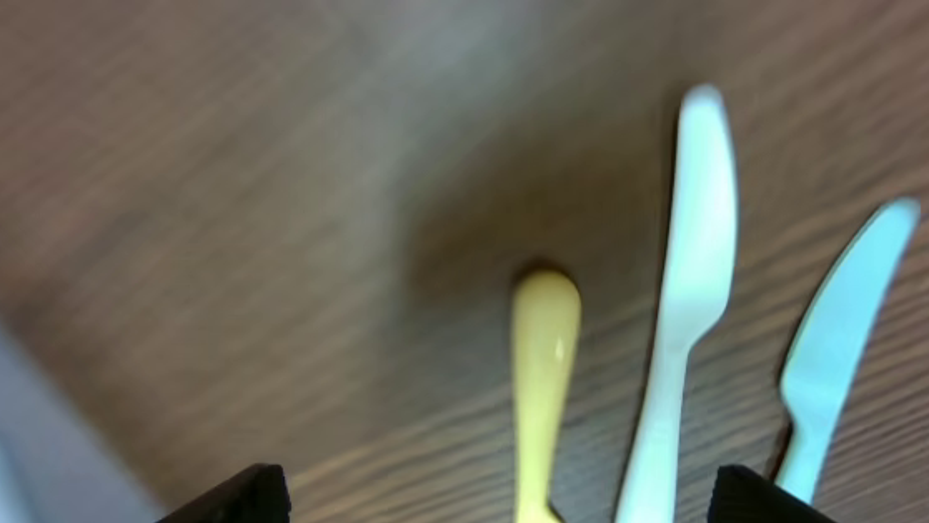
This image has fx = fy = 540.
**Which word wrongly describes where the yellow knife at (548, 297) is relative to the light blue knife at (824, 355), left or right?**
right

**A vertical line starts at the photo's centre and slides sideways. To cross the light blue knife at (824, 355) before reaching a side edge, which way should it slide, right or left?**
right

